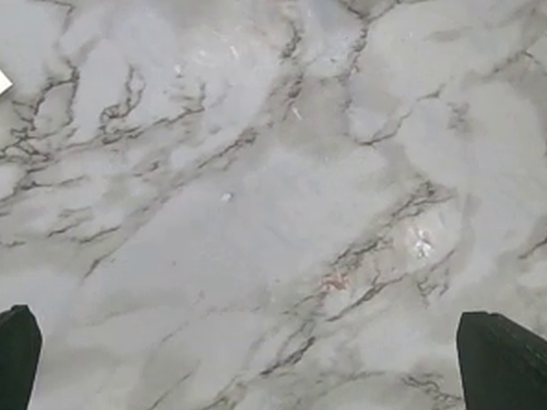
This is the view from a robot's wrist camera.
(1) What depth would a depth sensor at the camera report for the surface at column 211, row 259? Reply in plain English.
Solution: From where the picture was taken, the surface at column 211, row 259 is about 13.0 in away.
(2) Looking at this photo, what's the depth of the surface at column 124, row 246? Reply in plain English.
Solution: In camera coordinates, the surface at column 124, row 246 has a depth of 12.5 in.
(3) Could you work out the distance between the surface at column 124, row 246 and the surface at column 71, row 17? Reply in plain English.
Solution: The surface at column 71, row 17 lies at a distance from the surface at column 124, row 246 of about 4.0 in.
(4) Would you say the surface at column 302, row 17 lies more than 30 in from where the camera is?
Solution: No.
(5) Estimate the camera's range to the surface at column 165, row 174. Reply in plain English.
Solution: Relative to the camera, the surface at column 165, row 174 sits at a depth of 12.7 in.
